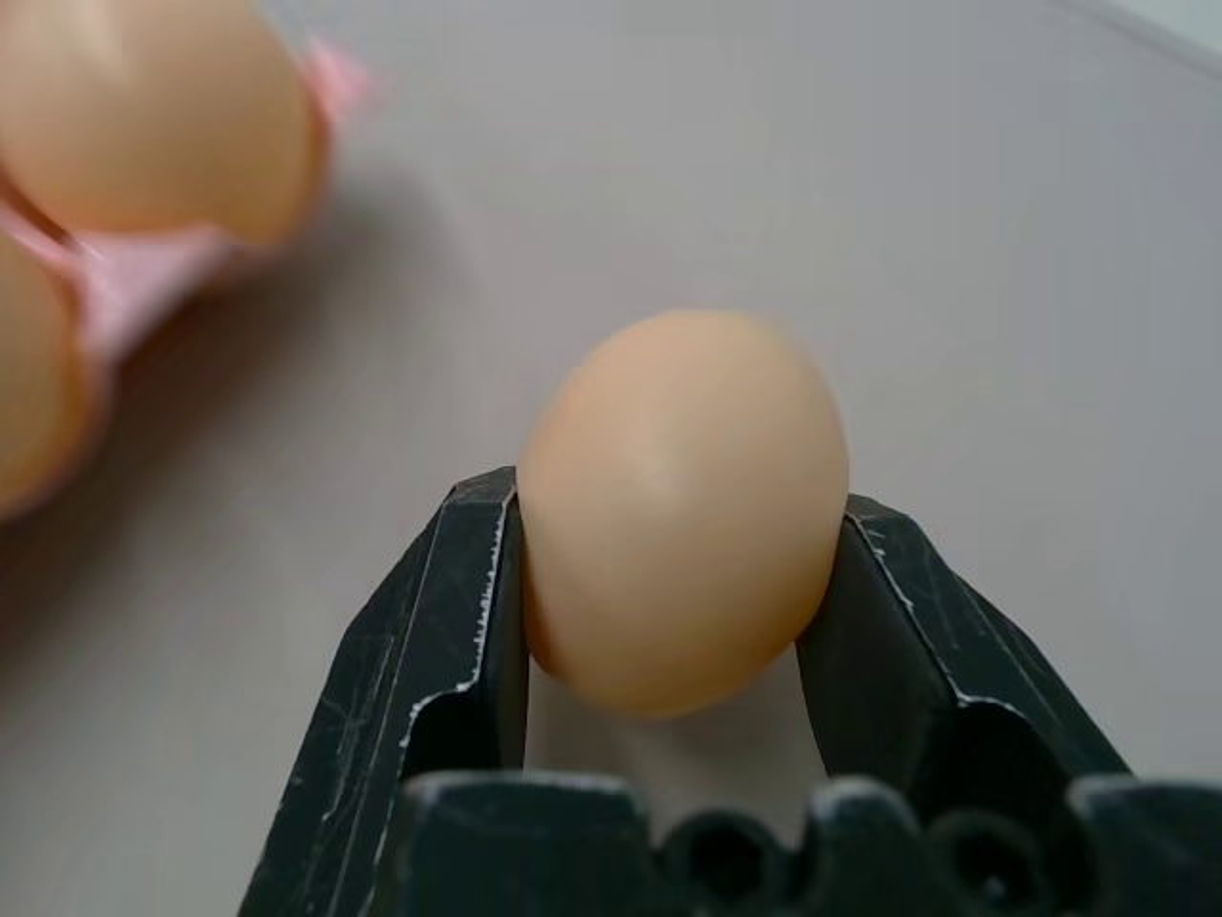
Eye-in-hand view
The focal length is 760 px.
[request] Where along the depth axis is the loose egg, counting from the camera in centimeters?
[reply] around 7.3 cm
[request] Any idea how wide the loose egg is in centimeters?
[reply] around 3.4 cm
